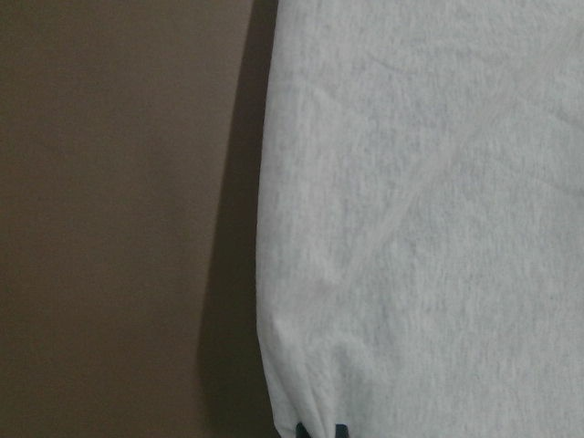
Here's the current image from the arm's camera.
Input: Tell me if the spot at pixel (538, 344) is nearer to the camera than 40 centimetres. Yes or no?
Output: Yes.
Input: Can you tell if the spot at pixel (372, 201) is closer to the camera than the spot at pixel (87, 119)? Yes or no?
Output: No.
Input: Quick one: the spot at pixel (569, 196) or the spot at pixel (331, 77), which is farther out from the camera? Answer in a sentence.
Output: The spot at pixel (569, 196) is further away.
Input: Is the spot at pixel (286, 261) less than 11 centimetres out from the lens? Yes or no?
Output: No.
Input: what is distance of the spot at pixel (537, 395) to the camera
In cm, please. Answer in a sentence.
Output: I'd estimate 21.8 centimetres.
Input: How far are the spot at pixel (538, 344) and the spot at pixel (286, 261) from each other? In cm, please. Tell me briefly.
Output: Close to 15.8 centimetres.
